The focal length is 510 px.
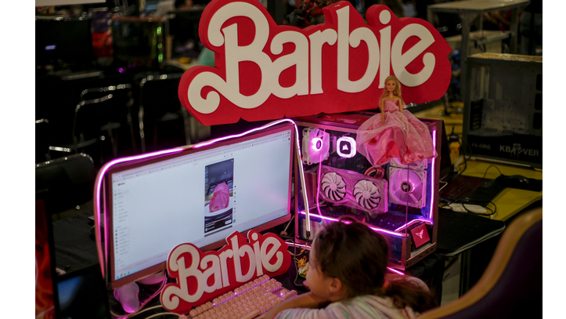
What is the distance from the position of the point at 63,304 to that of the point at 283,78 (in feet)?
2.81

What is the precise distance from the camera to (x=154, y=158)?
1.23 m

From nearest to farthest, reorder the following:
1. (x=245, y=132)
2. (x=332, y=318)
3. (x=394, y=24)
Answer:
(x=332, y=318), (x=245, y=132), (x=394, y=24)

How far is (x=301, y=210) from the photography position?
1702 mm

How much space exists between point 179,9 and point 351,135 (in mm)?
5285

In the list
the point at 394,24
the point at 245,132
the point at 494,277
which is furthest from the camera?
the point at 394,24

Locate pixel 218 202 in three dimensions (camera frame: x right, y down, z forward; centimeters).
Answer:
(-18, 12, 142)

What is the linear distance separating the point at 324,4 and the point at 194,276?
3.60ft

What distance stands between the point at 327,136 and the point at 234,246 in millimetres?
478

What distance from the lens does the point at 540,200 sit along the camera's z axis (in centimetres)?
223

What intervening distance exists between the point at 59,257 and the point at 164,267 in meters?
0.26

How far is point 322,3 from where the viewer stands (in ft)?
6.12

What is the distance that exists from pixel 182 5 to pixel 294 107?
5528 millimetres

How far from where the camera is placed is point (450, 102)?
3649 millimetres

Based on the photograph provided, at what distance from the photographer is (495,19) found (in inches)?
159

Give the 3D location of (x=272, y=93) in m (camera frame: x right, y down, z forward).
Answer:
(-0.03, -0.20, 1.55)

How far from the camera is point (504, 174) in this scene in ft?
8.19

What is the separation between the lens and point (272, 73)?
1534 mm

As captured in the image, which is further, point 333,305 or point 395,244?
point 395,244

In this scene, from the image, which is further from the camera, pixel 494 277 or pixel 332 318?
pixel 332 318

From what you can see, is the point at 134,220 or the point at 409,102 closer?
the point at 134,220

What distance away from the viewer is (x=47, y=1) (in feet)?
5.38

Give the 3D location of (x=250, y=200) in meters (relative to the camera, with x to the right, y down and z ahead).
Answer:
(-0.10, 0.12, 1.52)
